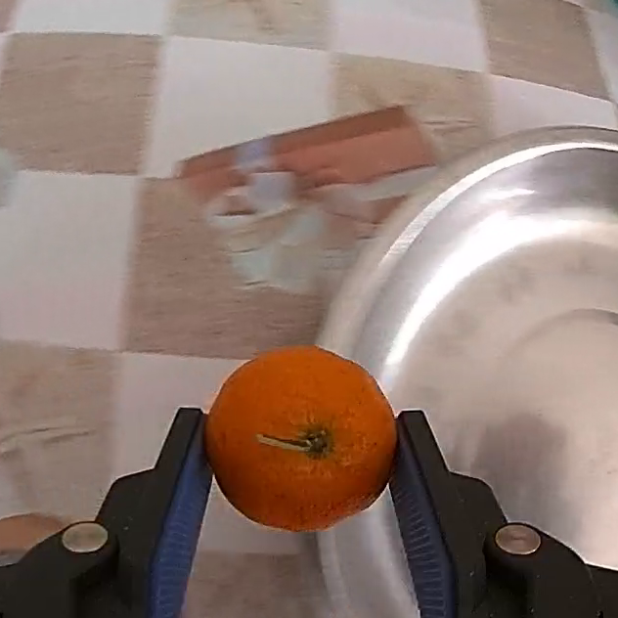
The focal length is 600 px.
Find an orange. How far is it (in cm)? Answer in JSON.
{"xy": [301, 426], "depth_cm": 9.9}
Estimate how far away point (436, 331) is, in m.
0.200
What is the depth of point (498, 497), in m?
0.185
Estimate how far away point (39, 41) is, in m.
0.214
